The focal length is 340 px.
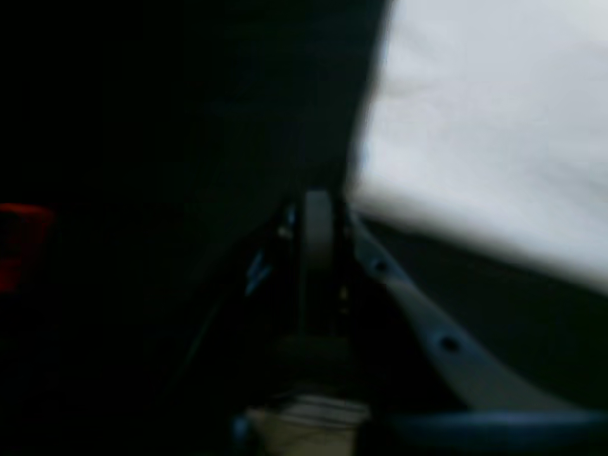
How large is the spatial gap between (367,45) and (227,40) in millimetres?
108

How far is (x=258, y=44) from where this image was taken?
0.265m

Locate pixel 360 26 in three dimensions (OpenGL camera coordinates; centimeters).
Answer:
(4.5, 16.0, -27.3)

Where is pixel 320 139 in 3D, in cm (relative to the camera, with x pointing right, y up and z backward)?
(1.1, 6.2, -24.1)

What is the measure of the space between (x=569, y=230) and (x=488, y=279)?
0.066 m

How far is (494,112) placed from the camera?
9.74 inches

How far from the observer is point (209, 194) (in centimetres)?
22.8

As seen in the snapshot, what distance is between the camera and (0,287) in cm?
20.9

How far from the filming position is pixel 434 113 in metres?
0.247

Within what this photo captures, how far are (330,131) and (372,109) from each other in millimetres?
36

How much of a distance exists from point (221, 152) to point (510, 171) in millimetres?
199

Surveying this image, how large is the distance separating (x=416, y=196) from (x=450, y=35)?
142 mm

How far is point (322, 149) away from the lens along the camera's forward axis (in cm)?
23.9

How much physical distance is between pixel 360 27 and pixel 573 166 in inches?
7.42

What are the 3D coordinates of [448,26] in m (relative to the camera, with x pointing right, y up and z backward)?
(0.115, 0.161, -0.272)

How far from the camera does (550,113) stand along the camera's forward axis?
0.813 feet

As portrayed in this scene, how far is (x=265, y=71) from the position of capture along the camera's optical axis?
25.7cm

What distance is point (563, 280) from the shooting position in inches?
8.45
